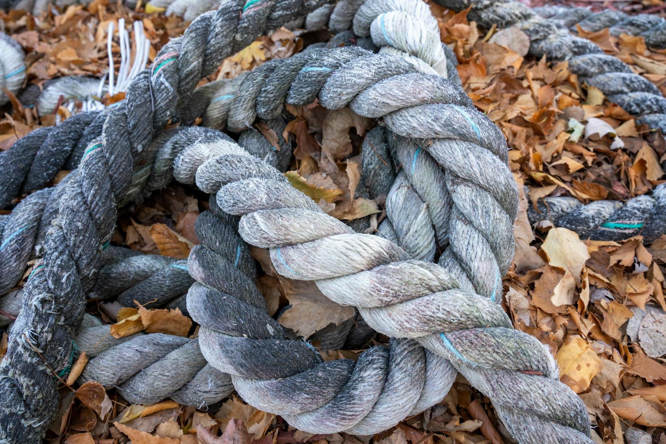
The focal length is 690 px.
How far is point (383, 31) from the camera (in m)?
0.998
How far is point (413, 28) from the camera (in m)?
0.974
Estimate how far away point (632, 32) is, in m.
1.295
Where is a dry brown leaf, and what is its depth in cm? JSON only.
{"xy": [310, 308], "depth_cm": 85.0}
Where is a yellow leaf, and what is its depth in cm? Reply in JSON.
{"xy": [311, 188], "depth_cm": 93.0}
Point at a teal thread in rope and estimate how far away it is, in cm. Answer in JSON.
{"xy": [622, 225], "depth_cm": 97.4}
